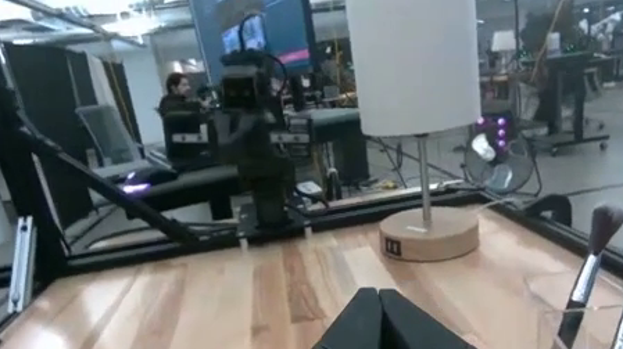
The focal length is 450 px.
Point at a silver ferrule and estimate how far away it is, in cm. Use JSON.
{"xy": [580, 292], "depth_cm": 33.4}
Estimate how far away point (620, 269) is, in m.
0.486
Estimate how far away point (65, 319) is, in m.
0.573
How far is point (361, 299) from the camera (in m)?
0.096
